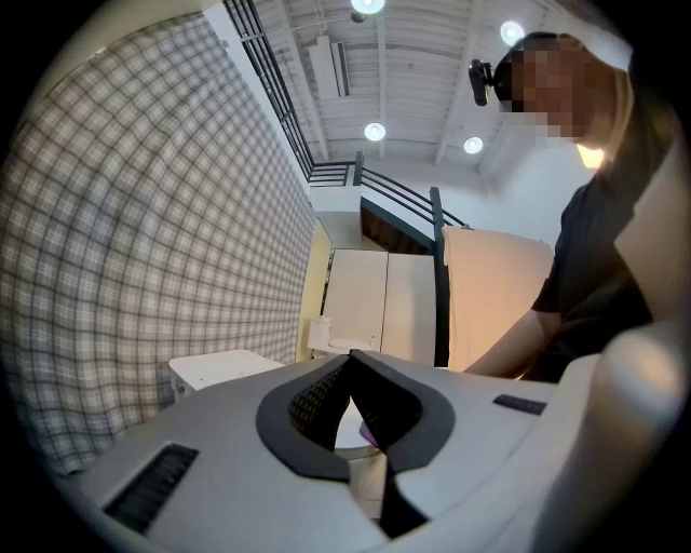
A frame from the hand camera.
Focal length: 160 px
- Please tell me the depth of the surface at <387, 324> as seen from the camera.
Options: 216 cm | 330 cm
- 216 cm
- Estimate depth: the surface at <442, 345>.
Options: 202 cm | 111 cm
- 202 cm
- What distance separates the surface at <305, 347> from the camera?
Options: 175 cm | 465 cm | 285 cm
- 175 cm
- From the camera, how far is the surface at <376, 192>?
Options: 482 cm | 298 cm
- 298 cm
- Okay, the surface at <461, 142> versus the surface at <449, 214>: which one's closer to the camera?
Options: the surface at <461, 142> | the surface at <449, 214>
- the surface at <449, 214>
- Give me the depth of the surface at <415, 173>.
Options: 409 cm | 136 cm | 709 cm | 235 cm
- 409 cm
